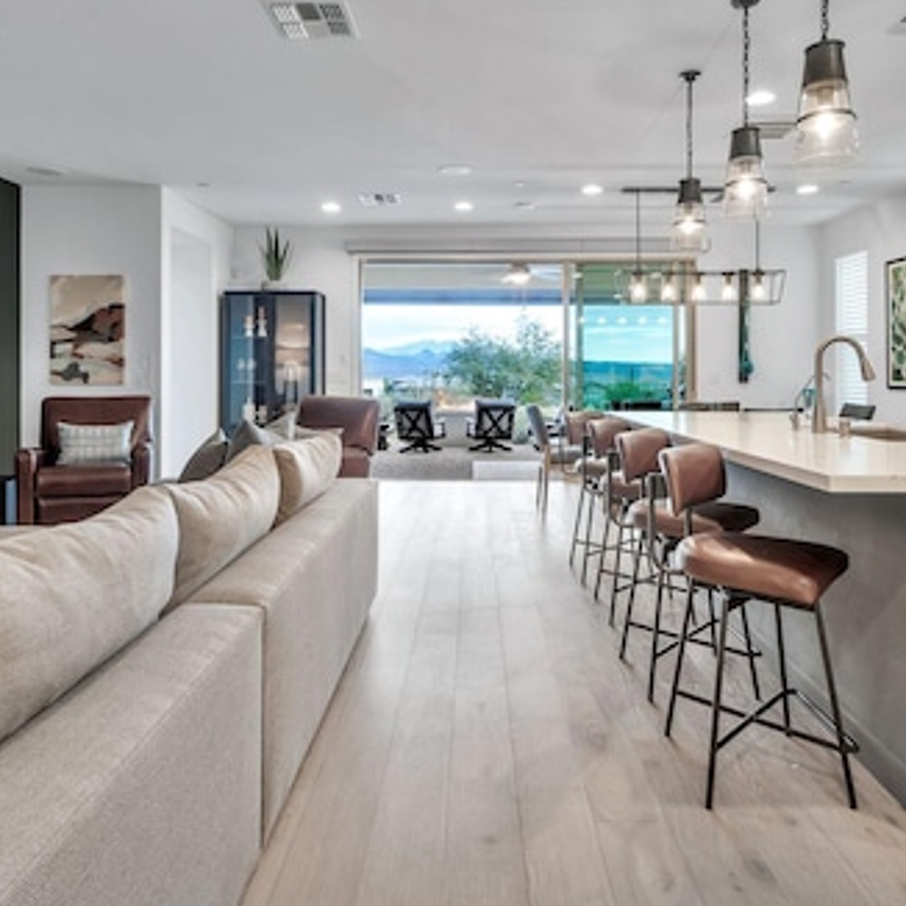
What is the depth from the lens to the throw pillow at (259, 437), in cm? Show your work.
Opposite edges: (226, 455), (284, 435)
Physical span across the line of sight ≈ 24.5 cm
Span in the image = √((284 - 226)² + (455 - 435)²) = 61 px
Focal length ≈ 780 px
Distance from the camera = focal length × physical span / span in the image = 780 × 24.5 / 61 = 313.3 cm
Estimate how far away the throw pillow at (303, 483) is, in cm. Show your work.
Opposite edges: (286, 440), (286, 521)
Physical span across the line of sight ≈ 29.7 cm
Span in the image = 521 - 440 = 81 px
Distance from the camera = focal length × physical span / span in the image = 780 × 29.7 / 81 = 286.0 cm
